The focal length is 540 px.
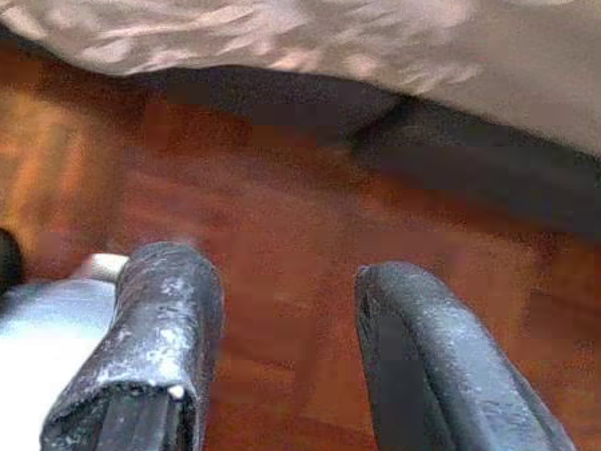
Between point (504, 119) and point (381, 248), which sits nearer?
point (504, 119)

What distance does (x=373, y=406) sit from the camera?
0.294 feet

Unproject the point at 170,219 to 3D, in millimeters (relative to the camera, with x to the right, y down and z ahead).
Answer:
(-162, -7, 645)

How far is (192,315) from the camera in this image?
67mm

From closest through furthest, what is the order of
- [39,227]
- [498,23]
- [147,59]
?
1. [498,23]
2. [147,59]
3. [39,227]

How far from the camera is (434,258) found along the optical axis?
0.73 m

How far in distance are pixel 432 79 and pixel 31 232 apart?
48.0 centimetres

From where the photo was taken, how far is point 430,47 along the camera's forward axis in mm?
365

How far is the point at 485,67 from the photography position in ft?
1.24

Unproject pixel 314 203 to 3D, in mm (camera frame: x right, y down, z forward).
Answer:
(15, -28, 687)

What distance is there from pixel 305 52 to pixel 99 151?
0.34 metres

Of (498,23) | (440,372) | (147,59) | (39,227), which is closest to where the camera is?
(440,372)

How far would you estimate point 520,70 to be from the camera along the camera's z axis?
0.37m

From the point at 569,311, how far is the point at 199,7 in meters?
0.73

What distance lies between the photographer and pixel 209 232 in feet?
2.16

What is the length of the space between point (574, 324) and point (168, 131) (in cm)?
66.6

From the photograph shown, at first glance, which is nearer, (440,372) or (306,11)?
(440,372)

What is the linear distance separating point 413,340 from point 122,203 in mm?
609

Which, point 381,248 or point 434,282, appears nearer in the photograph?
point 434,282

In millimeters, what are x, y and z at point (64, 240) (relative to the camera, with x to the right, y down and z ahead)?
(-287, 18, 621)

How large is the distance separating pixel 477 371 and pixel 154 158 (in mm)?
620

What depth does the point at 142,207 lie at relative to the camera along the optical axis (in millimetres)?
638

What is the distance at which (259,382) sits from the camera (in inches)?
27.04
